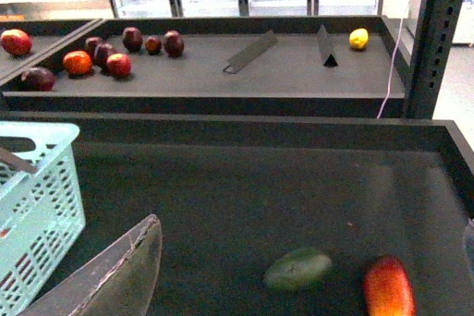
Before approaching the oval fruit, how far must I move horizontally and vertically to be lined up? (Unit: cm) No need to be exact.

Right by 13 centimeters, down by 32 centimeters.

End effector frame, image vertical: up or down toward the avocado?

Down.

gripper pushed 50 centimeters where it points... still short of the avocado?

No.

